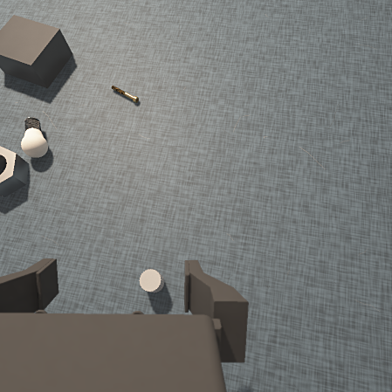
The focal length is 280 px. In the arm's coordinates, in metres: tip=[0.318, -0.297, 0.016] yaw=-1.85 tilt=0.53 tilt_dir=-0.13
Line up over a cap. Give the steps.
Cap: pixel (151, 280)
Where the gripper would land: (144, 284)
Error right in the picture ≈ 0.005 m
Error up in the picture ≈ 0.003 m
Picture right, in the arm's axes = (cos(yaw), sin(yaw)) = (cos(-1.85), sin(-1.85)) = (-0.276, -0.961)
Picture up, in the arm's axes = (-sin(yaw), cos(yaw)) = (0.961, -0.276)
Move = error right × picture right + error up × picture up = 0.005 × (-0.276, -0.961) + 0.003 × (0.961, -0.276) = (0.002, -0.006) m
Goal = tip + move = (0.318, -0.297) + (0.002, -0.006) = (0.320, -0.303) m
Distance to move = √(0.002² + (-0.006)²) = 0.006 m
Lined up before the move (within 0.02 m)? 0.006 < 0.02, so yes
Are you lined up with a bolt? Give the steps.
Bolt: pixel (126, 95)
Where the gripper would land: (144, 284)
Error right in the picture ≈ -0.033 m
Error up in the picture ≈ 0.188 m
Picture right, in the arm's axes = (cos(yaw), sin(yaw)) = (cos(-1.85), sin(-1.85)) = (-0.276, -0.961)
Picture up, in the arm's axes = (-sin(yaw), cos(yaw)) = (0.961, -0.276)
Move = error right × picture right + error up × picture up = -0.033 × (-0.276, -0.961) + 0.188 × (0.961, -0.276) = (0.190, -0.020) m
Goal = tip + move = (0.318, -0.297) + (0.190, -0.020) = (0.508, -0.317) m
Distance to move = √(0.190² + (-0.020)²) = 0.191 m
Lined up (within 0.02 m)? 0.191 ≥ 0.02, so no
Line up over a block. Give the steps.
Block: pixel (30, 51)
Where the gripper would land: (144, 284)
Error right in the picture ≈ -0.127 m
Error up in the picture ≈ 0.224 m
Picture right, in the arm's axes = (cos(yaw), sin(yaw)) = (cos(-1.85), sin(-1.85)) = (-0.276, -0.961)
Picture up, in the arm's axes = (-sin(yaw), cos(yaw)) = (0.961, -0.276)
Move = error right × picture right + error up × picture up = -0.127 × (-0.276, -0.961) + 0.224 × (0.961, -0.276) = (0.250, 0.060) m
Goal = tip + move = (0.318, -0.297) + (0.250, 0.060) = (0.568, -0.237) m
Distance to move = √(0.250² + 0.060²) = 0.257 m
Lined up before the move (within 0.02 m)? 0.257 ≥ 0.02, so no
